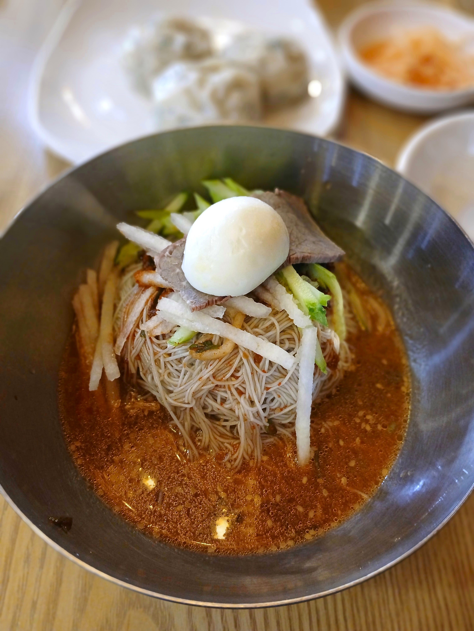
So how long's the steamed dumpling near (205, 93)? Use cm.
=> I'd guess 7.1cm.
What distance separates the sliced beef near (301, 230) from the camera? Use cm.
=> It's roughly 27.1cm from the lens.
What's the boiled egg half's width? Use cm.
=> It's about 4.5cm across.
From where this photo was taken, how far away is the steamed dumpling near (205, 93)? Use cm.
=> Depth: 38.5cm.
